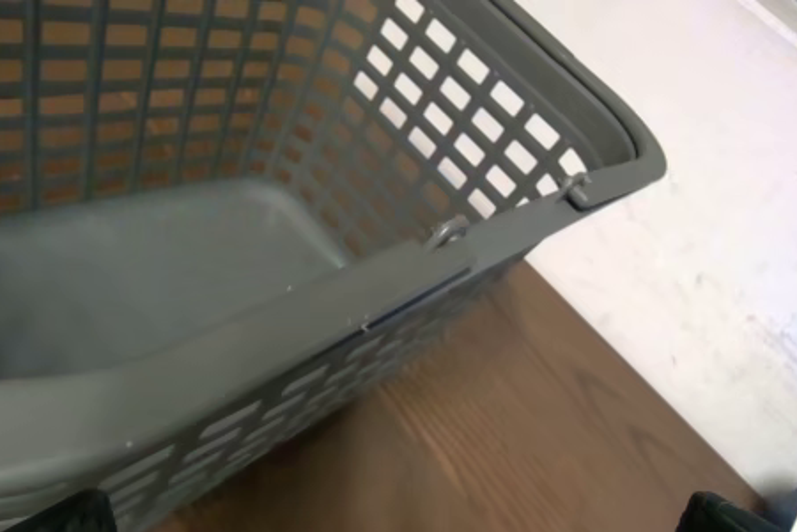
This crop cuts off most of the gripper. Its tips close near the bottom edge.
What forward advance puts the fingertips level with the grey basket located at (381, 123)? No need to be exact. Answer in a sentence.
The along-axis distance from the fingertips to the grey basket located at (381, 123) works out to 40 centimeters.
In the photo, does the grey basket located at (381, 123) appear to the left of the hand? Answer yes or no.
yes
